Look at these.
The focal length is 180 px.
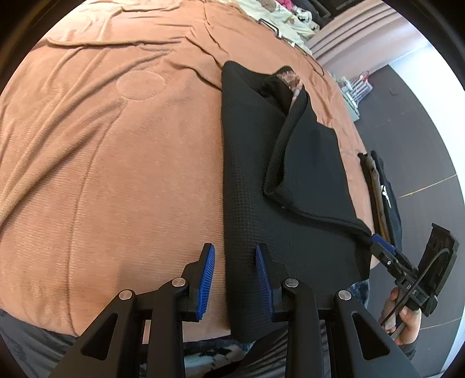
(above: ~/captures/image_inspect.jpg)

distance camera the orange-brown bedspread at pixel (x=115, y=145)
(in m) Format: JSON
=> {"result_m": 0.110}
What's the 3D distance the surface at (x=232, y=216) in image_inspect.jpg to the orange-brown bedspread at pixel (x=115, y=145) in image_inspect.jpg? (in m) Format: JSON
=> {"result_m": 0.107}
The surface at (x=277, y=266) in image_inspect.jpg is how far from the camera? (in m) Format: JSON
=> {"result_m": 0.090}
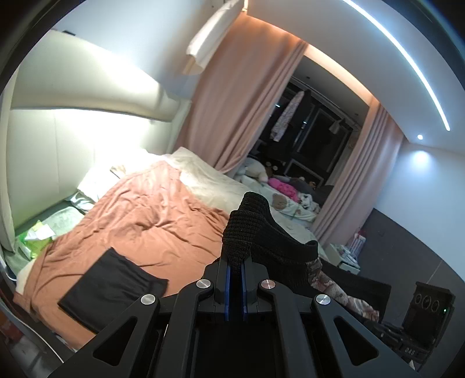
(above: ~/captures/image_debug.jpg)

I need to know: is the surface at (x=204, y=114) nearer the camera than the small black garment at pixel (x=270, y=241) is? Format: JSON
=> {"result": false}
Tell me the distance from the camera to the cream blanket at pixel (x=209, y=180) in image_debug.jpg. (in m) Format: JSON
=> {"result_m": 1.368}
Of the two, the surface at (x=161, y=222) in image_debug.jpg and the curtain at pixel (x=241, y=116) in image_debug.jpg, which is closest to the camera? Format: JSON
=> {"result": "surface at (x=161, y=222) in image_debug.jpg"}
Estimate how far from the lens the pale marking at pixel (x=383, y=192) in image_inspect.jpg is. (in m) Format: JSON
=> {"result_m": 0.406}
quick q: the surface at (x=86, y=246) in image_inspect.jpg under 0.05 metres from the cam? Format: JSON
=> {"result": false}
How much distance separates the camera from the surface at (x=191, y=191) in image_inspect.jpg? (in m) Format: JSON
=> {"result_m": 0.137}
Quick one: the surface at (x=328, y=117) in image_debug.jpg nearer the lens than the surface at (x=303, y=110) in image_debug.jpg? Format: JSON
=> {"result": false}
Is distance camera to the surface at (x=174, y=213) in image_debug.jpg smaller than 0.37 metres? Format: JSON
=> {"result": false}
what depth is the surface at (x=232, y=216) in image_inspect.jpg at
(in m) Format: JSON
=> {"result_m": 0.137}
